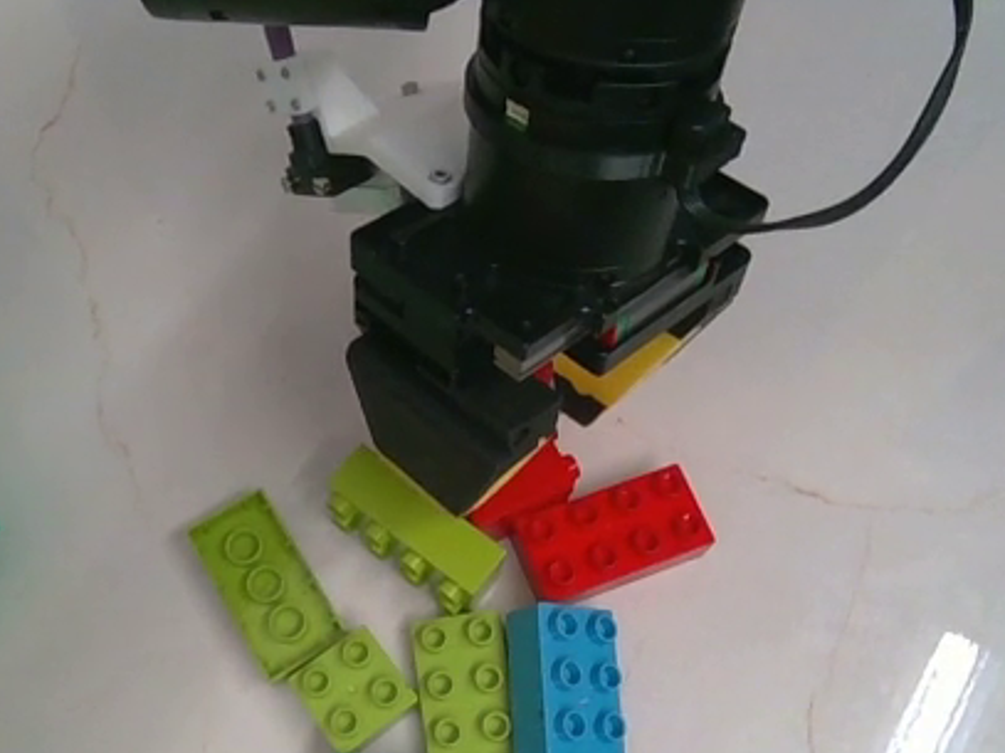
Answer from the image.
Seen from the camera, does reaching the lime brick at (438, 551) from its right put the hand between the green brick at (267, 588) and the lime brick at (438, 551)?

No

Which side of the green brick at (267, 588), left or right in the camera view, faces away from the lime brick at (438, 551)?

Left

